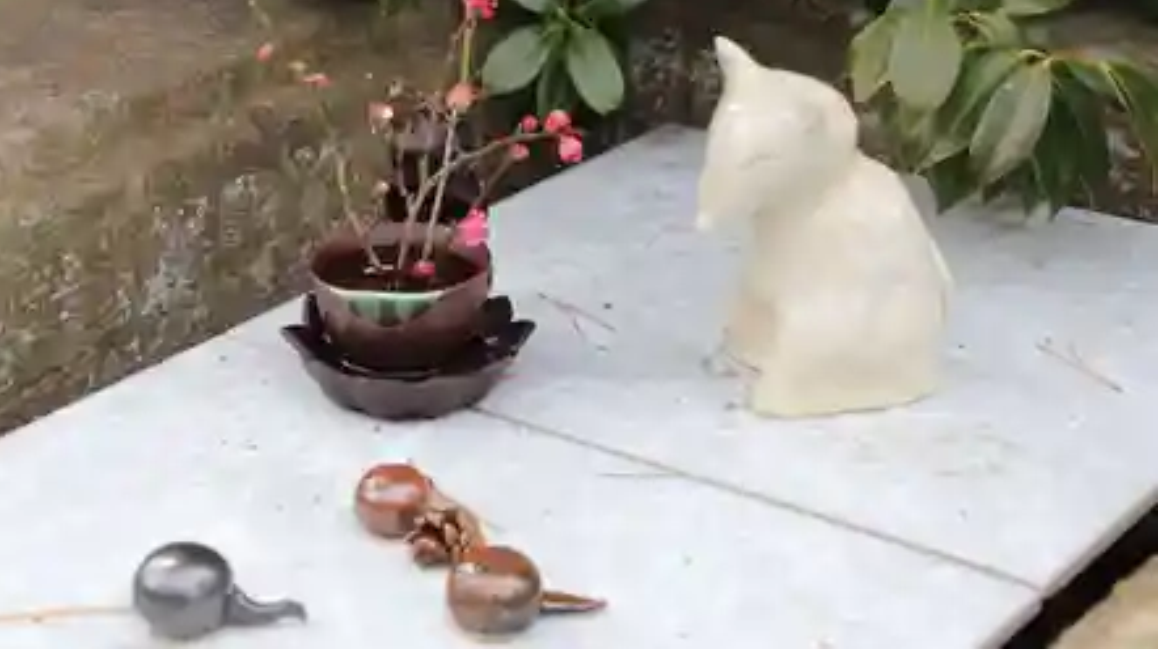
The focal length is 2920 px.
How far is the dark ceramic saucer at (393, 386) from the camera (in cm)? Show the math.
Edges: (281, 334), (532, 334)
Real size ≈ 11.2 cm
Apparent size = 532 - 281 = 251 px
Distance = focal length · real size / apparent size = 2920 · 11.2 / 251 = 130.3 cm
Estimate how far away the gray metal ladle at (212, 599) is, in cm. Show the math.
Edges: (150, 629), (301, 603)
Real size ≈ 5.9 cm
Apparent size = √((301 - 150)² + (629 - 603)²) = 153 px
Distance = focal length · real size / apparent size = 2920 · 5.9 / 153 = 112.6 cm
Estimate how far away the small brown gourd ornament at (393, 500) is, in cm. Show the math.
Edges: (354, 496), (430, 495)
Real size ≈ 3.1 cm
Apparent size = √((430 - 354)² + (496 - 495)²) = 76 px
Distance = focal length · real size / apparent size = 2920 · 3.1 / 76 = 119.1 cm
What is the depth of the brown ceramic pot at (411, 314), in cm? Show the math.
Edges: (311, 291), (490, 291)
Real size ≈ 7.9 cm
Apparent size = 490 - 311 = 179 px
Distance = focal length · real size / apparent size = 2920 · 7.9 / 179 = 128.9 cm
